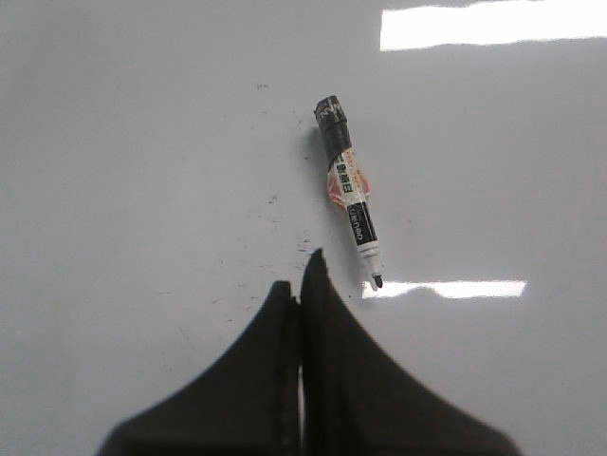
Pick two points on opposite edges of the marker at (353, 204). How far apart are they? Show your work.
Actual size ≈ 13.6 cm
Opposite edges: (319, 102), (381, 287)
Size in pixels = √((381 − 319)² + (287 − 102)²) = 195 px
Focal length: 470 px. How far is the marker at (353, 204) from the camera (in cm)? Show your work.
Depth = focal length × actual size / size in pixels = 470 × 13.6 / 195 = 32.8 cm
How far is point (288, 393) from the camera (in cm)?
7.0
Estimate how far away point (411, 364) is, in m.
0.32
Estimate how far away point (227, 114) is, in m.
0.36
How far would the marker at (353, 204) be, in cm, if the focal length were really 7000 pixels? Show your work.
Depth = focal length × actual size / size in pixels = 7000 × 13.6 / 195 = 488.2 cm
